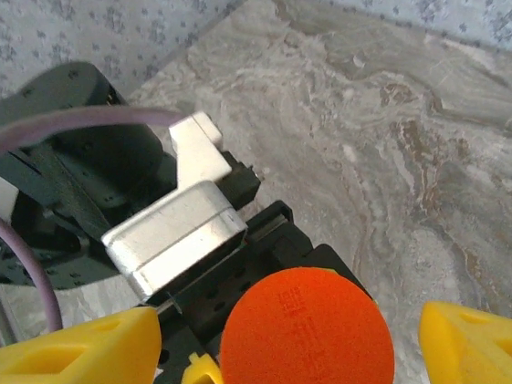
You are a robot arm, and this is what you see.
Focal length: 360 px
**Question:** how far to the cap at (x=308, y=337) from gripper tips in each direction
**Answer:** right 5 mm / down 9 mm / forward 3 mm

